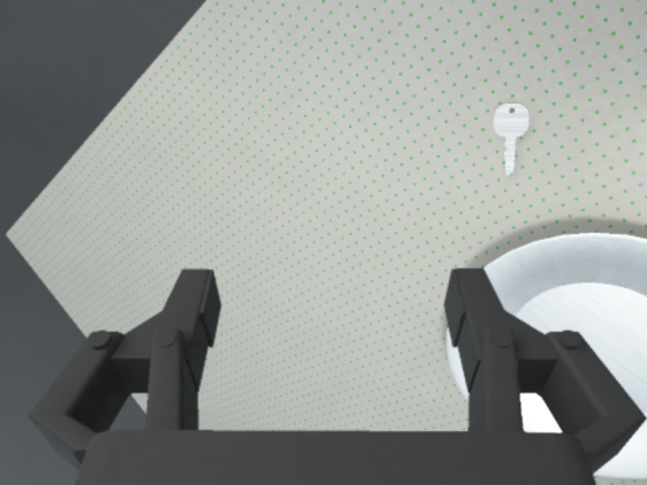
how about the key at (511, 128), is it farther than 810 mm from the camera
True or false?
False.
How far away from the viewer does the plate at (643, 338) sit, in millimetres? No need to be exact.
397 mm.
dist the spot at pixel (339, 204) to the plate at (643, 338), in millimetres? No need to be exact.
263 mm.
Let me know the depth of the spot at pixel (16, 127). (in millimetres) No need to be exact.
1989 mm.
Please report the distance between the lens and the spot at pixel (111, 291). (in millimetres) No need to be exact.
663 mm.
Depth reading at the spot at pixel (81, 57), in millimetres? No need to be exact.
1706 mm.
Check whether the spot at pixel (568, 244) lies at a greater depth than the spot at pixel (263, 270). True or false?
False.
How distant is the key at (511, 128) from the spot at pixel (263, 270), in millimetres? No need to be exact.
279 mm.
